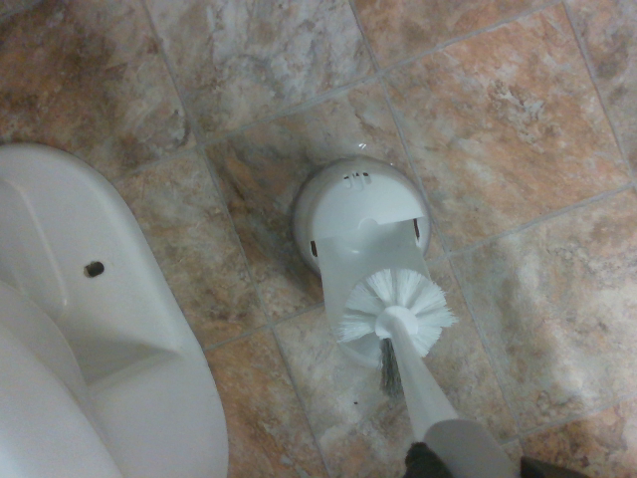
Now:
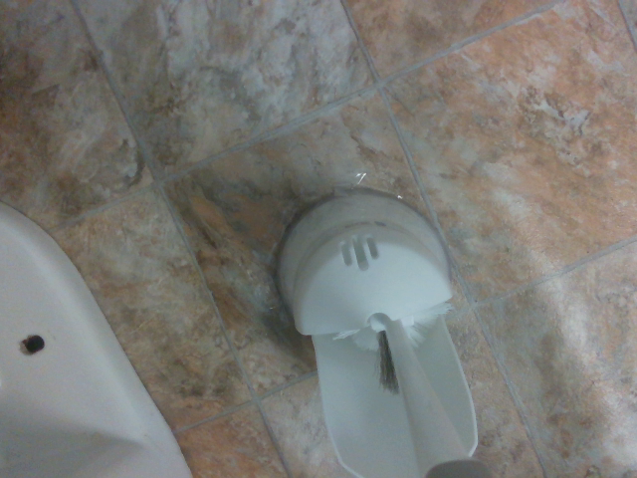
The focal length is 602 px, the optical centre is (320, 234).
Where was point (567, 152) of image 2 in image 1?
[526, 133]
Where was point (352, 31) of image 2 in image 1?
[360, 31]
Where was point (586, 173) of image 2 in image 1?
[541, 150]
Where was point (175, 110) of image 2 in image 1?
[217, 87]
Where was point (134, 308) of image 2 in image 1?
[176, 246]
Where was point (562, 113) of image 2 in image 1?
[523, 102]
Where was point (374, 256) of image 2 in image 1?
[368, 182]
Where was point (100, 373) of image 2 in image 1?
[146, 294]
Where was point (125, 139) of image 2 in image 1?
[176, 110]
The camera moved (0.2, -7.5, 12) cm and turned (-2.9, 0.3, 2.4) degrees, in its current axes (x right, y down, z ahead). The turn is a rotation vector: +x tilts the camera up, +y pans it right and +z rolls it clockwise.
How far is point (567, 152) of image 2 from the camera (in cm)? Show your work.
Same point in image 1: (526, 133)
Lens distortion: small
Corrected for the turn = (526, 133) rotated by (2.9, -0.3, -2.4) degrees = (519, 93)
Parallax in y = 93 - 152 = -59 px
Pixels from centre = 93 - 234 = -141 px
Depth = (focal length * move down - pixels from centre * move ahead) / parallax = (602 * (-7.5) - (-141) * 12) / (-59) = (-4515 - (-1692)) / (-59) = -2823 / (-59) = 47.8 cm
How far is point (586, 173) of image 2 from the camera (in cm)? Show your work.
Same point in image 1: (541, 150)
Lens distortion: small
Corrected for the turn = (541, 150) rotated by (2.9, -0.3, -2.4) degrees = (535, 110)
Parallax in y = 110 - 173 = -63 px
Pixels from centre = 110 - 234 = -124 px
Depth = (focal length * move down - pixels from centre * move ahead) / parallax = (602 * (-7.5) - (-124) * 12) / (-63) = (-4515 - (-1488)) / (-63) = -3027 / (-63) = 48.0 cm
